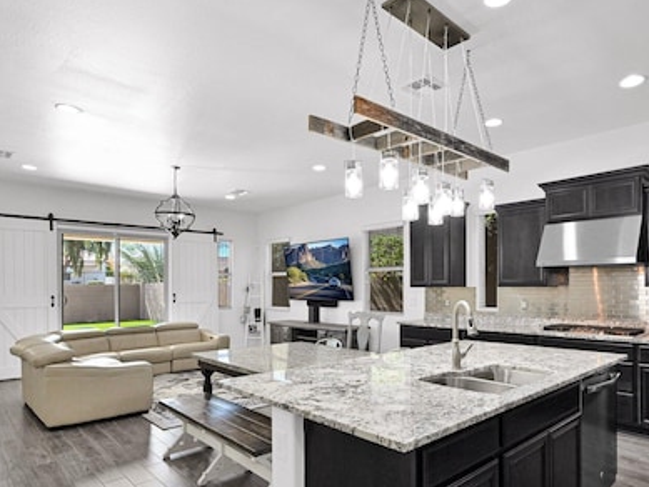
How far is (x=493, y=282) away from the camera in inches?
218

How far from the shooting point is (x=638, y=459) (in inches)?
125

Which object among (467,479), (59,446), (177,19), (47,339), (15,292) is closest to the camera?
(467,479)

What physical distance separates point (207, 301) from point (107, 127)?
4712 mm

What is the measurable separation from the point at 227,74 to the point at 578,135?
3.50 meters

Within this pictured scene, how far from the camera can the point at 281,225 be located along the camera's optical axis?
29.9 ft

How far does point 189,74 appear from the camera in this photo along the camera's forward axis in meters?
3.52

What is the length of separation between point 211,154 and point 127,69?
211cm

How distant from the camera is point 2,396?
5.82 meters

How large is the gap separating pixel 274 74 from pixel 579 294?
12.0 ft

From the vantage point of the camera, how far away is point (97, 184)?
23.4ft

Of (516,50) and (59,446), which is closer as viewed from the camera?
(516,50)

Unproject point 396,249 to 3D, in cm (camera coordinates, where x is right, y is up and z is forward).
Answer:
(110, -11, 689)

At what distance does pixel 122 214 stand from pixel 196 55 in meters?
5.52

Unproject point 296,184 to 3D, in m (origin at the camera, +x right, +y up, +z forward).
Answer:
(-0.39, 0.85, 7.07)

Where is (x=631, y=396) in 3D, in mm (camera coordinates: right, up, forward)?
(2615, -1298, 3658)

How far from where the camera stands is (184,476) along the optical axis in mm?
3207

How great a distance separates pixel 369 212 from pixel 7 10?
5.08 m

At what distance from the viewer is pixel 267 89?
376 centimetres

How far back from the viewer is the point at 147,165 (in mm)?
6071

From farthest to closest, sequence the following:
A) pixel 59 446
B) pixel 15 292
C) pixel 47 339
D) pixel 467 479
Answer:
pixel 15 292 > pixel 47 339 > pixel 59 446 > pixel 467 479

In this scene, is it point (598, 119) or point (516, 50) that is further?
point (598, 119)
